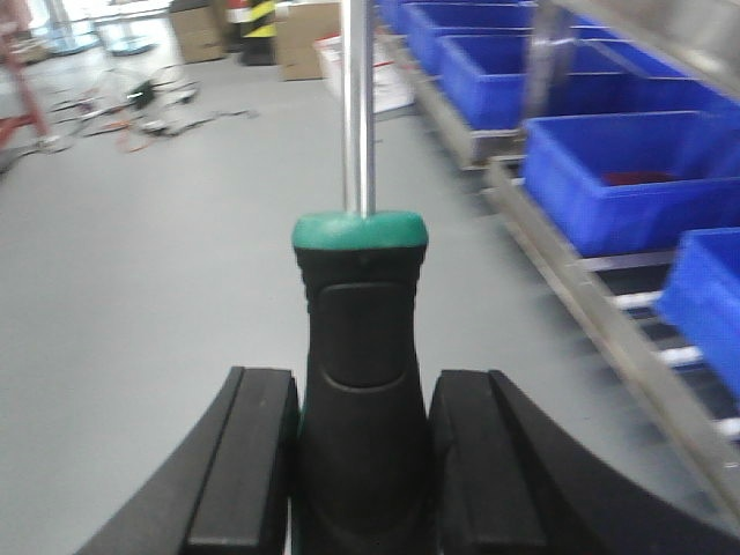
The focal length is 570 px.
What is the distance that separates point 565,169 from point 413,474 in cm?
119.0

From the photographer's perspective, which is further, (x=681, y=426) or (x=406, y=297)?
(x=681, y=426)

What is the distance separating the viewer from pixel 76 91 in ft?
10.468

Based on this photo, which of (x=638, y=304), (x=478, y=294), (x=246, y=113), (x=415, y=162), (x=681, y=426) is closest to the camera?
(x=681, y=426)

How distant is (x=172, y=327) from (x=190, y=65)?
2246mm

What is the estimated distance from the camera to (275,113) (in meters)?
2.759

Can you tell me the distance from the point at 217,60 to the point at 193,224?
1.746m

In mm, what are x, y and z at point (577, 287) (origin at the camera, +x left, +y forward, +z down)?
(-424, 1166, 57)

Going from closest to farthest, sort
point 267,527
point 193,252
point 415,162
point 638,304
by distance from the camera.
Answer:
point 267,527
point 638,304
point 193,252
point 415,162

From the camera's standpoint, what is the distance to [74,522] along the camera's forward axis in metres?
1.194

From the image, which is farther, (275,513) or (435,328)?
(435,328)

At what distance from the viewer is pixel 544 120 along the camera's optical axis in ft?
4.481

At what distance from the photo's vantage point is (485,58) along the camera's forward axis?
1915 mm

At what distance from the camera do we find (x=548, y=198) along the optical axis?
129.2 cm

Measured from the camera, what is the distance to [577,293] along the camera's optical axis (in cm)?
116.7

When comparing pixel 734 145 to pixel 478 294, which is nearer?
pixel 734 145

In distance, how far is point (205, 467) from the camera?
0.282 feet

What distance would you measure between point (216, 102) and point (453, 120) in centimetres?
161.5

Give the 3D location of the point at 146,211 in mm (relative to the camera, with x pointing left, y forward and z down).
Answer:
(828, 2139, -181)

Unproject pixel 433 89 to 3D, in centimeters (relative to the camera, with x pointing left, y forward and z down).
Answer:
(-21.4, 190.7, -56.6)

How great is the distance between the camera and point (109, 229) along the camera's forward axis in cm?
206.0

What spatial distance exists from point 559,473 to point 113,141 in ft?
9.456

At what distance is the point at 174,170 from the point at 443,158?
110.7 centimetres
